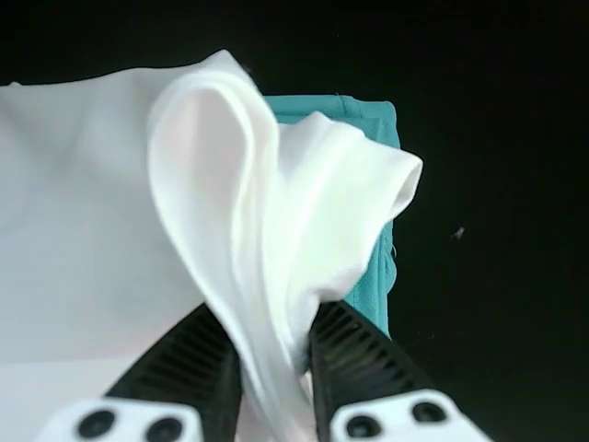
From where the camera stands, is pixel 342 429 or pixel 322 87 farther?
pixel 322 87

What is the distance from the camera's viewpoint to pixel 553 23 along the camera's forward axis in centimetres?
30.4

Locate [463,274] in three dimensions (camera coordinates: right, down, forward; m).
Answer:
(0.109, 0.038, 0.264)

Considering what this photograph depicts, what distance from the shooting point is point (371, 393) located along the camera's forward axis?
0.275ft

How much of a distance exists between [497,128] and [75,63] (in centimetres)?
25.5

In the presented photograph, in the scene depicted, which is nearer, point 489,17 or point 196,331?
point 196,331

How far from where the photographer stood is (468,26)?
27.9 centimetres

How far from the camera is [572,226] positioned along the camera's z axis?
0.974 feet

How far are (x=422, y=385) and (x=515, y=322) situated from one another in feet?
0.746

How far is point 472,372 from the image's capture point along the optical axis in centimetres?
26.1

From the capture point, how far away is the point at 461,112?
0.273 meters

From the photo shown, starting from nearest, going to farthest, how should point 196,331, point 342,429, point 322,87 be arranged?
point 342,429, point 196,331, point 322,87

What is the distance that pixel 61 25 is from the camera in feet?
0.656

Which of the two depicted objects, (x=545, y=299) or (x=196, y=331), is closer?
(x=196, y=331)

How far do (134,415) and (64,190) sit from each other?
140 millimetres

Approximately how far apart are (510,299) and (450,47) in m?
0.169

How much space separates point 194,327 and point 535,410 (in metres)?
0.272

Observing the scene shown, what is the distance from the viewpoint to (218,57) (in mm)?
217

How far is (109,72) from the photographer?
205 mm

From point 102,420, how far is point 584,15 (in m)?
0.401

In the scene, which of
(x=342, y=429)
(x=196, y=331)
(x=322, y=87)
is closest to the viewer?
(x=342, y=429)

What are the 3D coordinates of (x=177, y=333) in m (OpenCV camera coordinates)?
(-0.027, 0.029, 0.101)

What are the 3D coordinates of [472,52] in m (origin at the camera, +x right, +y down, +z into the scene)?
(0.121, -0.107, 0.279)
